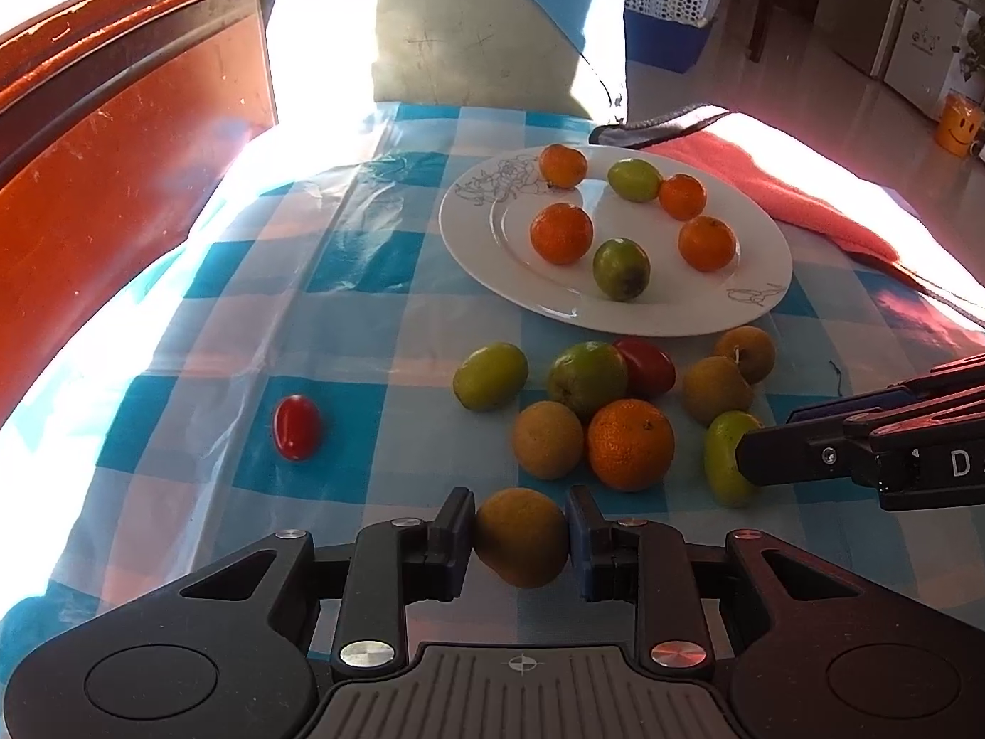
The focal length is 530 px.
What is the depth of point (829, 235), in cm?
31.9
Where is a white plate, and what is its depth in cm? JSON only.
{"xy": [489, 208], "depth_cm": 30.1}
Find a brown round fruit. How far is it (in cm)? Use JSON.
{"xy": [521, 530], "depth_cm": 13.5}
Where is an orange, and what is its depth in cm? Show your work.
Pixel: (628, 433)
Endpoints: (630, 399), (630, 491)
Size in pixels = 491 - 399 = 92 px
Actual size ≈ 3.3 cm
Distance from the camera = focal length * actual size / size in pixels = 530 * 3.3 / 92 = 19.0 cm
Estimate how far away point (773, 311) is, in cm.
26.6
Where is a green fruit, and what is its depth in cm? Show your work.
Pixel: (493, 372)
Endpoints: (457, 398), (523, 355)
Size in pixels = sqrt((523 - 457)^2 + (398 - 355)^2) = 79 px
Actual size ≈ 3.1 cm
Distance from the camera = focal length * actual size / size in pixels = 530 * 3.1 / 79 = 20.8 cm
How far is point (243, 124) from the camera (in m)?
0.361
